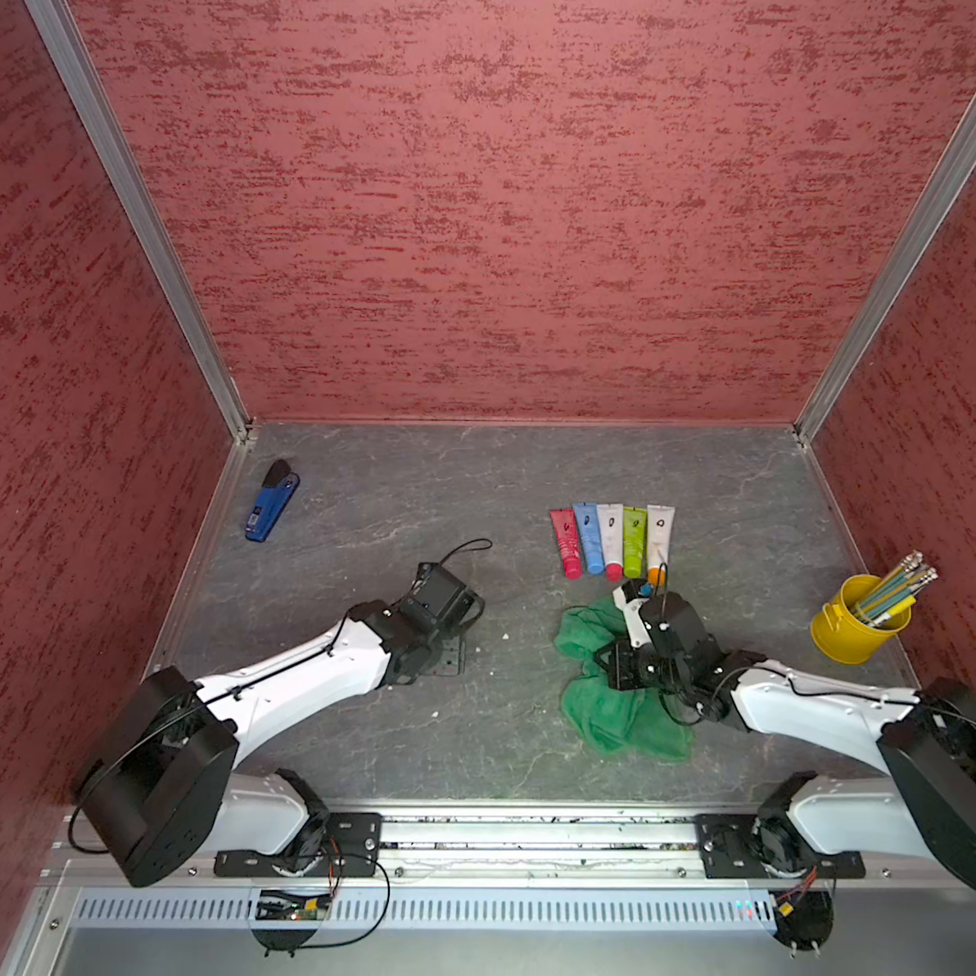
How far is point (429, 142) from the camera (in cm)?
83.2
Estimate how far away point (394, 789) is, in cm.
80.1
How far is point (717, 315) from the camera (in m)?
1.06
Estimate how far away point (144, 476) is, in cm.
94.3
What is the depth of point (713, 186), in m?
0.88
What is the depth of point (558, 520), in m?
1.07
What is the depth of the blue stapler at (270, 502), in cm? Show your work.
Edges: (252, 541), (289, 463)
True size ≈ 15.9 cm
Size in pixels = √((289 - 252)² + (541 - 463)²) = 86 px
Focal length ≈ 590 px
Depth = focal length · true size / size in pixels = 590 · 15.9 / 86 = 109.1 cm
